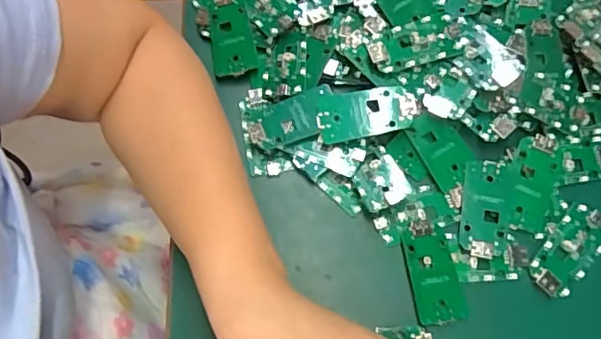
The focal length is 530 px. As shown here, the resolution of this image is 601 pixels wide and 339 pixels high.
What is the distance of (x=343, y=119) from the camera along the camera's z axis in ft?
1.146

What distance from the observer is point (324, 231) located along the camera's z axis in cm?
35.2

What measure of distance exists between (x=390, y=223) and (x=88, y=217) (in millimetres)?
227

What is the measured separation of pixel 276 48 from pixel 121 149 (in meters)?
0.135

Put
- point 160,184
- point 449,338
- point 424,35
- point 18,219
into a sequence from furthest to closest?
point 424,35, point 449,338, point 160,184, point 18,219

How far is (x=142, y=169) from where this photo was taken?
0.300 m

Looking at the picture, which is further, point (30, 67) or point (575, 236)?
point (575, 236)

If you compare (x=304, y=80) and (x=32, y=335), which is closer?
(x=32, y=335)

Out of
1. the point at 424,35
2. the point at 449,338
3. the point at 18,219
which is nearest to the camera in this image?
the point at 18,219

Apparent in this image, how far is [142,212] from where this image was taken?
426mm

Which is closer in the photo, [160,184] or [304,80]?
[160,184]

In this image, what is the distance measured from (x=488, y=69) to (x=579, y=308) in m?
0.161

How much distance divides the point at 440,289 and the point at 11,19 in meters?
0.276

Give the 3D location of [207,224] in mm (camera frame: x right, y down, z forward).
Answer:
(-47, 27, 264)

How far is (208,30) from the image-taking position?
1.273 ft

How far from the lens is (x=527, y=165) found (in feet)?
1.161

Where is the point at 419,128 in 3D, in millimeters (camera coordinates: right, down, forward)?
(80, -27, 359)

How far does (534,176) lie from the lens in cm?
35.3

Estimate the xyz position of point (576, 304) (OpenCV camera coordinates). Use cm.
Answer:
(17.1, 8.4, 33.3)

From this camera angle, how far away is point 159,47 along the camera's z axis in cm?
30.9

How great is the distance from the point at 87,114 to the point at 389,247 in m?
0.209

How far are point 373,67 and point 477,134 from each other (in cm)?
8.4

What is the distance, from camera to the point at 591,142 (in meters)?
0.365
